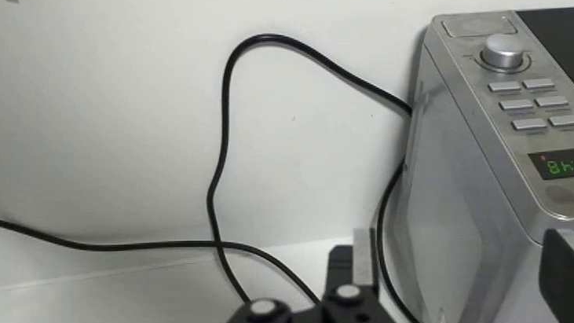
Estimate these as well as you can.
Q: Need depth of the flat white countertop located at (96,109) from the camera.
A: About 0.507m
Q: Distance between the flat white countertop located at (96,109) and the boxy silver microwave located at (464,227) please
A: About 0.336m
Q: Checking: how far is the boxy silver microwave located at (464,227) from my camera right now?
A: About 0.400m
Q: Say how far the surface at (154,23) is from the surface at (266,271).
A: About 0.320m
